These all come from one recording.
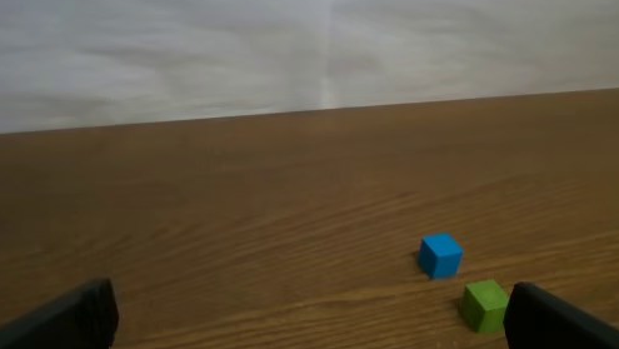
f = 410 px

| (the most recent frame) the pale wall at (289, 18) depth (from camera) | 23.3 in |
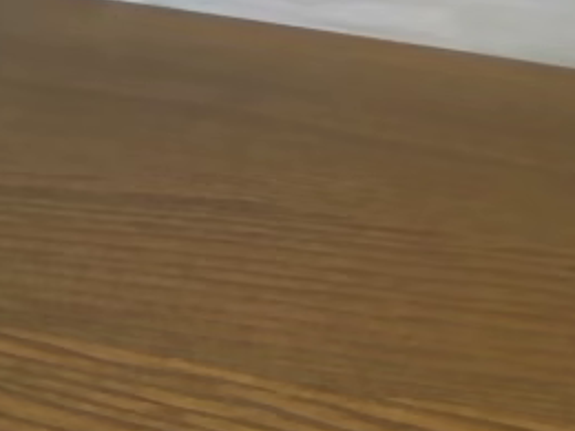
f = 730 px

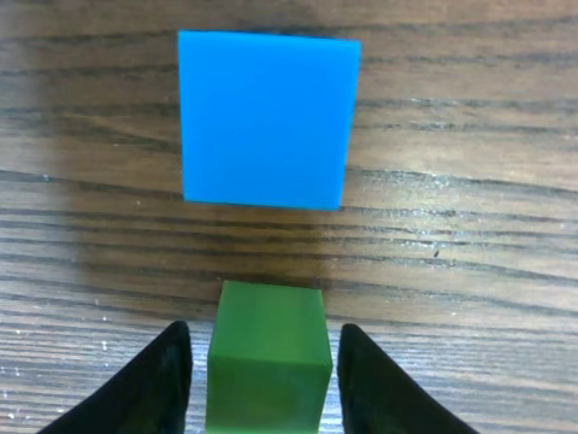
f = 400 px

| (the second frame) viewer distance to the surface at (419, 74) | 22.8 in |
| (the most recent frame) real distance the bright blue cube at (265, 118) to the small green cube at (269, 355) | 1.9 in |
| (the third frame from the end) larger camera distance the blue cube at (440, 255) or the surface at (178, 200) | the surface at (178, 200) |
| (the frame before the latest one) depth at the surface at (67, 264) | 14.3 in |
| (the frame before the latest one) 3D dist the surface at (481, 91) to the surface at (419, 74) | 2.0 in |
